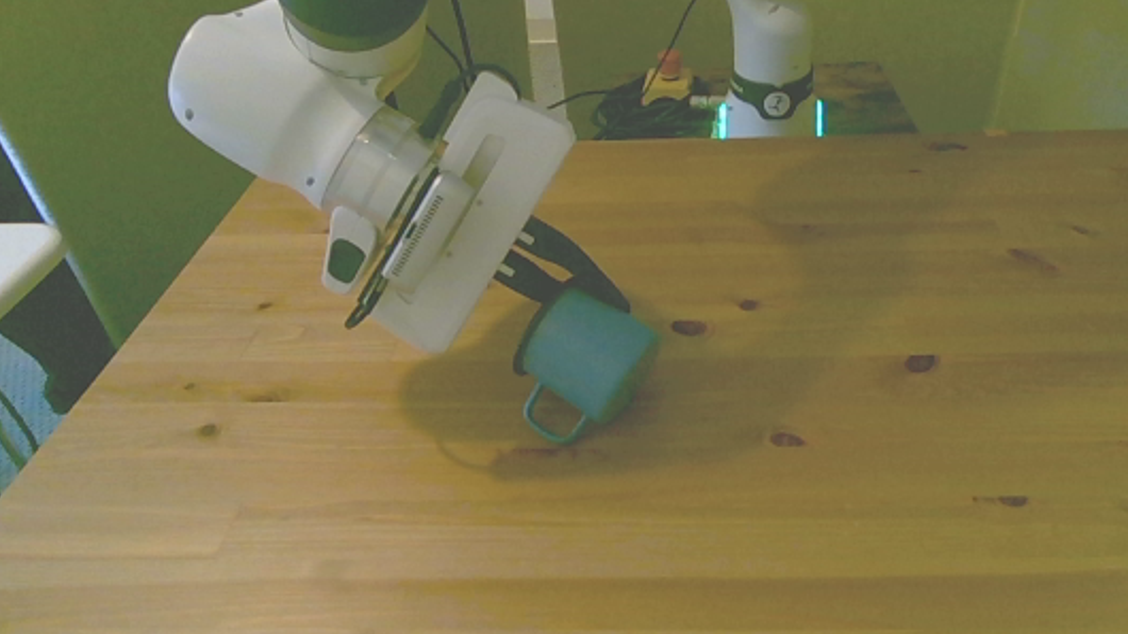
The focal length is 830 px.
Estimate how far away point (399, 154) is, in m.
0.553
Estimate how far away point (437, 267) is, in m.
0.591
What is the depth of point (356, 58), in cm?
54.6
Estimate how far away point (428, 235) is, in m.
0.587
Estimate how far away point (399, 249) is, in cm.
58.1
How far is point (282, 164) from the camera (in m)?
0.547
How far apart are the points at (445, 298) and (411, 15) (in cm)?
20.4
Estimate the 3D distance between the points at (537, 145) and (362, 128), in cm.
11.8
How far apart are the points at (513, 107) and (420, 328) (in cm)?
17.8
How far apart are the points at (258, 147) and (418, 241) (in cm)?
12.0
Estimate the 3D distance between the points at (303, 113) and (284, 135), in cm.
1.8
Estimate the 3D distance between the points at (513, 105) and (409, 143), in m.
0.075
